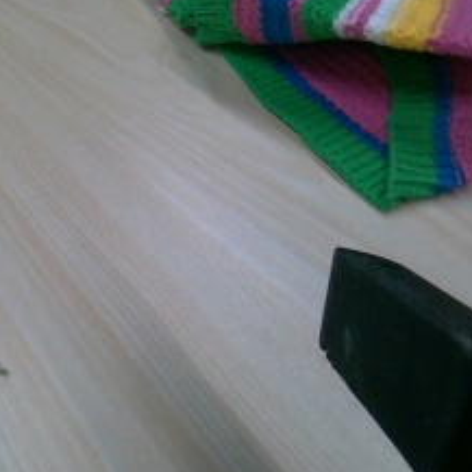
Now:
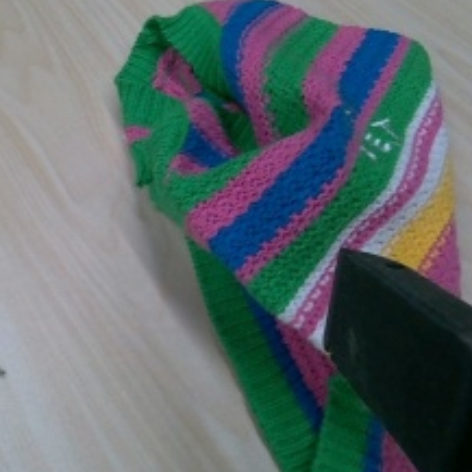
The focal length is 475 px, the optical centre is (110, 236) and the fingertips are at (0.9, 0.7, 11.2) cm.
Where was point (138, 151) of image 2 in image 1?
[175, 4]
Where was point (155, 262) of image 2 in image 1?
[205, 83]
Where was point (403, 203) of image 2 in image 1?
out of view
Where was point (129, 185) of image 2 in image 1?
[170, 41]
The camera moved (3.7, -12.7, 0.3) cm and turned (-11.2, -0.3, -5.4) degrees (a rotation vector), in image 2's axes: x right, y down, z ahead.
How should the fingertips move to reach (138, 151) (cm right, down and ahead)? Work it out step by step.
In image 1: (175, 4)
Lens distortion: small
With the camera's turn undone = (175, 4) rotated by (11.2, 0.3, 5.4) degrees = (215, -116)
Parallax in y = -116 - 151 = -267 px
Pixels from centre = -116 - 236 = -352 px
Depth = (focal length * move down - pixels from centre * move ahead) / parallax = (475 * (-12.7) - (-352) * 0.3) / (-267) = (-6032.5 - (-105.6)) / (-267) = -5926.9 / (-267) = 22.2 cm
Right of the camera = (x - centre x) * depth / focal length = (138 - 110) * 22.2 / 475 = 1.3 cm
Down from the camera = (y - centre y) * depth / focal length = (151 - 236) * 22.2 / 475 = -4.0 cm
Offset = (right, down, depth) - fingertips = (1.3, -4.0, 22.2) - (0.9, 0.7, 11.2) = (0.4, -4.7, 11.0) cm
Between the fingers? no
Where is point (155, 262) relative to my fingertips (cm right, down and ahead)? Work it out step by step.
In image 1: (205, 83)
Lens distortion: small
With the camera's turn undone = (205, 83) rotated by (11.2, 0.3, 5.4) degrees = (236, -17)
Parallax in y = -17 - 262 = -279 px
Pixels from centre = -17 - 236 = -253 px
Depth = (focal length * move down - pixels from centre * move ahead) / parallax = (475 * (-12.7) - (-253) * 0.3) / (-279) = (-6032.5 - (-75.9)) / (-279) = -5956.6 / (-279) = 21.3 cm
Right of the camera = (x - centre x) * depth / focal length = (155 - 110) * 21.3 / 475 = 2.0 cm
Down from the camera = (y - centre y) * depth / focal length = (262 - 236) * 21.3 / 475 = 1.2 cm
Offset = (right, down, depth) - fingertips = (2.0, 1.2, 21.3) - (0.9, 0.7, 11.2) = (1.1, 0.5, 10.1) cm
Between the fingers? no
